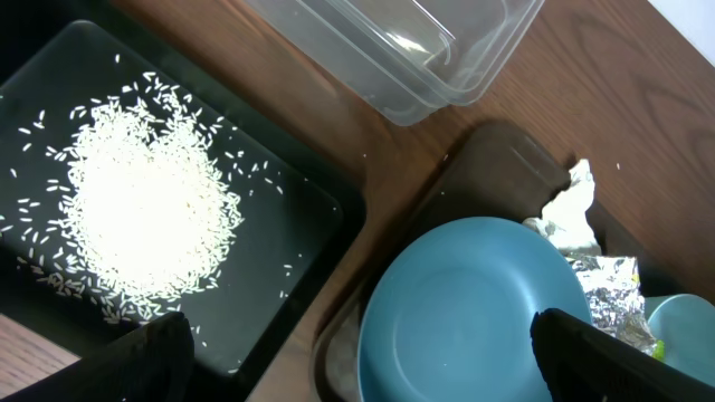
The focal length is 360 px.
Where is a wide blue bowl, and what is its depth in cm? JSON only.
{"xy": [480, 275], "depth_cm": 32.3}
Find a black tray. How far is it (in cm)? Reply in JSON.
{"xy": [304, 222], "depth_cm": 29.0}
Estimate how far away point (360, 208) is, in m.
0.29
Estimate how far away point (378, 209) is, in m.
0.31
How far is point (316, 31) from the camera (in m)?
0.27
